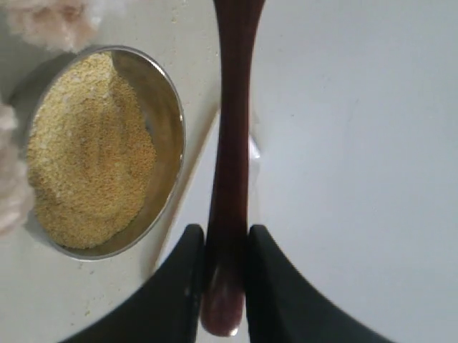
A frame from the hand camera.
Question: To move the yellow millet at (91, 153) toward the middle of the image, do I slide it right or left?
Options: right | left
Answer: right

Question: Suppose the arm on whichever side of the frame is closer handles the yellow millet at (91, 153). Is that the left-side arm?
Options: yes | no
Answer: yes

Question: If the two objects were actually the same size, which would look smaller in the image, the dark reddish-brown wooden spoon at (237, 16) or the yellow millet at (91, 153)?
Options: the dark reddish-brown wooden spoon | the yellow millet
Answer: the yellow millet

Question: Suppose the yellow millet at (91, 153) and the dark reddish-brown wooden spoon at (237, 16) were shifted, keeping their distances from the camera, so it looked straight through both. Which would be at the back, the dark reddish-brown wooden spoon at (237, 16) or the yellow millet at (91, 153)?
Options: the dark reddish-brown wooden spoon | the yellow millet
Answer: the yellow millet

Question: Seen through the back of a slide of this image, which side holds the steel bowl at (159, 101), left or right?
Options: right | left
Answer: right

